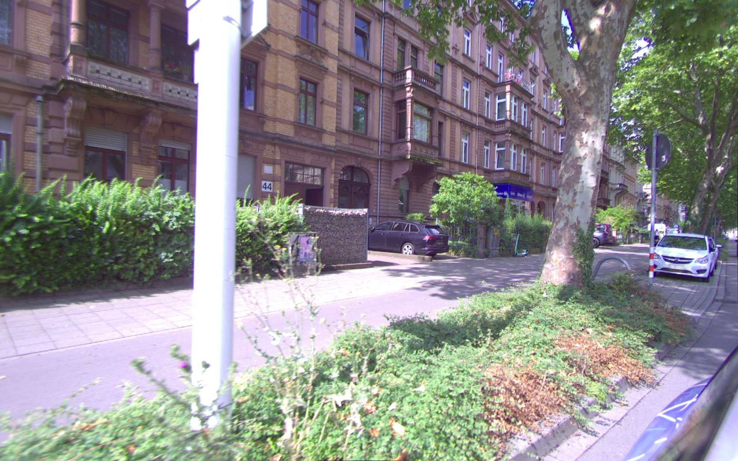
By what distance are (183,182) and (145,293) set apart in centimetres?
739

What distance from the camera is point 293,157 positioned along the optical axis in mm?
16306

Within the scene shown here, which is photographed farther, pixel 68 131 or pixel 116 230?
pixel 68 131

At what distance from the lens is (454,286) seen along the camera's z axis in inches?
335

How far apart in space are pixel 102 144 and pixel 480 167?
23526 millimetres

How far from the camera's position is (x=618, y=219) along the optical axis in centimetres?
3893

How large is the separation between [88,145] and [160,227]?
6.44 m

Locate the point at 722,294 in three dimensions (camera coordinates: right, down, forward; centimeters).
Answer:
(914, 168, 974)

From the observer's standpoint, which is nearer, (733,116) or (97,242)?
(97,242)

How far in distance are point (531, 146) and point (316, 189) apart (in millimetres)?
21853

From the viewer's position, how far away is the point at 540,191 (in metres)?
36.9

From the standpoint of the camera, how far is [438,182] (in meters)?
20.4

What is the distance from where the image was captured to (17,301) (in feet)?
18.8

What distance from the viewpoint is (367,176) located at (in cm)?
2054

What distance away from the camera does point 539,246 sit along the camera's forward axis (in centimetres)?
2113

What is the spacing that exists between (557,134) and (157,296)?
143 feet

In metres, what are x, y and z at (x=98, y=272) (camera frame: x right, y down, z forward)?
(-4.48, 0.75, 6.46)

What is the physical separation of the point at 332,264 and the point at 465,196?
32.8 ft

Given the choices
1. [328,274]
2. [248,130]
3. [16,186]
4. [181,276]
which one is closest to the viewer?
[248,130]

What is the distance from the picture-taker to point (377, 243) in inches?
639

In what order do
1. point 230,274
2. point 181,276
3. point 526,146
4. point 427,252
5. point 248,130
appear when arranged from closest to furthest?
point 248,130, point 181,276, point 230,274, point 427,252, point 526,146

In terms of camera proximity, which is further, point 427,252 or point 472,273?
point 427,252

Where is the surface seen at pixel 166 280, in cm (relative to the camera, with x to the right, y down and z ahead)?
(-378, 100, 730)
